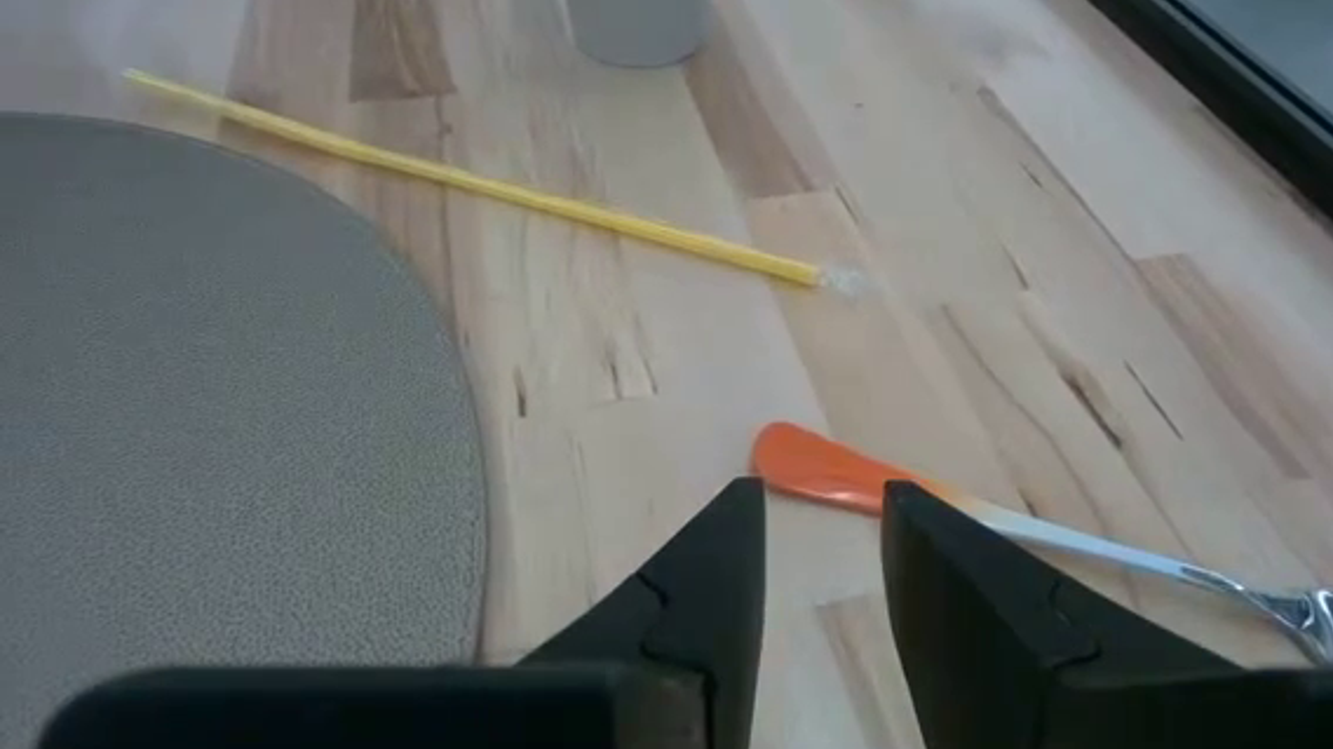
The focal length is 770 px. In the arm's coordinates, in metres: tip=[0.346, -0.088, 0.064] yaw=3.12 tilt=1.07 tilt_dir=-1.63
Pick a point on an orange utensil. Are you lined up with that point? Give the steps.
Orange utensil: at (810, 468)
Where the gripper would land, going straight down: (773, 689)
Gap right in the image ≈ 0.011 m
Gap up in the image ≈ 0.057 m
Image right, in the arm's axes = (cos(yaw), sin(yaw)) = (cos(3.12), sin(3.12)) = (-1.000, 0.022)
Image up, in the arm's axes = (-sin(yaw), cos(yaw)) = (-0.022, -1.000)
Move = gap right × image right + gap up × image up = 0.011 × (-1.000, 0.022) + 0.057 × (-0.022, -1.000) = (-0.012, -0.057) m
Goal = tip + move = (0.346, -0.088) + (-0.012, -0.057) = (0.334, -0.145) m
Length of the move = √((-0.012)² + (-0.057)²) = 0.058 m
Lined up (within 0.02 m)? 0.058 ≥ 0.02, so no
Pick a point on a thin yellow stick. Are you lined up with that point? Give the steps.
Thin yellow stick: at (273, 125)
Where the gripper would land, going straight down: (773, 689)
Gap right in the image ≈ -0.178 m
Gap up in the image ≈ 0.187 m
Image right, in the arm's axes = (cos(yaw), sin(yaw)) = (cos(3.12), sin(3.12)) = (-1.000, 0.022)
Image up, in the arm's axes = (-sin(yaw), cos(yaw)) = (-0.022, -1.000)
Move = gap right × image right + gap up × image up = -0.178 × (-1.000, 0.022) + 0.187 × (-0.022, -1.000) = (0.174, -0.191) m
Goal = tip + move = (0.346, -0.088) + (0.174, -0.191) = (0.520, -0.279) m
Length of the move = √(0.174² + (-0.191)²) = 0.258 m
Lined up (within 0.02 m)? 0.258 ≥ 0.02, so no
